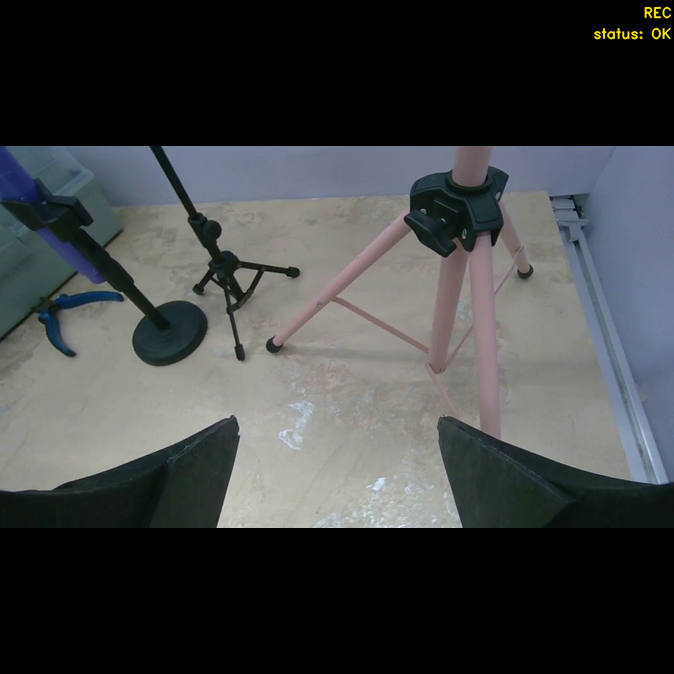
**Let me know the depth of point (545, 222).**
53.8 centimeters

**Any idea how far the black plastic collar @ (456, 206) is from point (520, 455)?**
15.3 centimeters

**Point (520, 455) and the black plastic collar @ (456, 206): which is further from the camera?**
The black plastic collar @ (456, 206)

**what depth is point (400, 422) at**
39.6 centimeters

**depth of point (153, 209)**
70.7 centimeters

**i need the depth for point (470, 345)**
43.8 centimeters

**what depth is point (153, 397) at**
45.9 centimeters

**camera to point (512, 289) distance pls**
47.5 centimeters

